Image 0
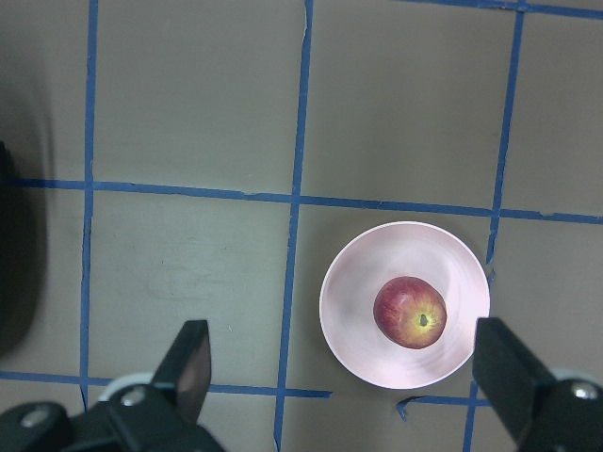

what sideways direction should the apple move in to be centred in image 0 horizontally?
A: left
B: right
A
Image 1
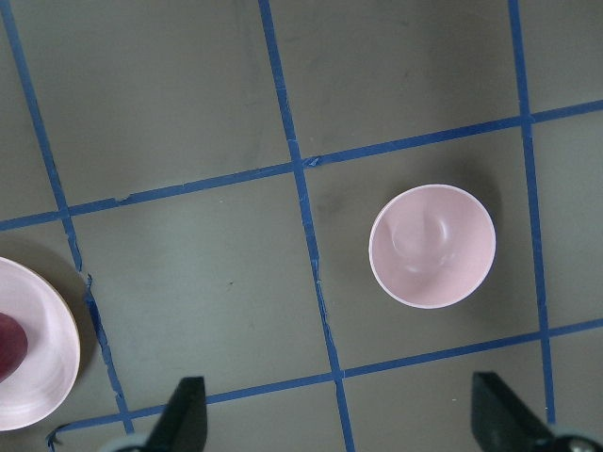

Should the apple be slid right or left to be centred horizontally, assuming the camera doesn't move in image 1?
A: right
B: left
A
